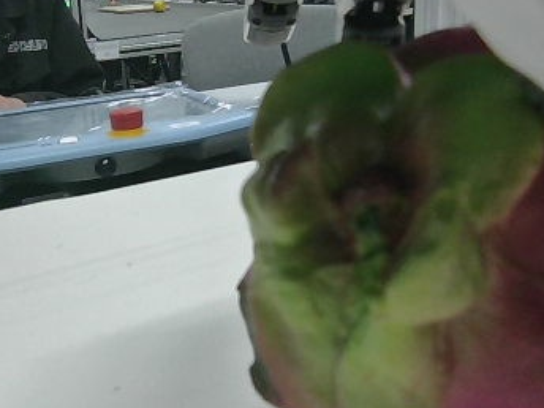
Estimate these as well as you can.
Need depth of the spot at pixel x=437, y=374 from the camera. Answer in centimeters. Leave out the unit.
10.3
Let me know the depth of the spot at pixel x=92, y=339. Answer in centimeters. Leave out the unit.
32.4
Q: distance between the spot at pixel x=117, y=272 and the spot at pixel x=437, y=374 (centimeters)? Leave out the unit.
30.6
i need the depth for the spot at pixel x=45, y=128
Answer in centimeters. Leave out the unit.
66.4
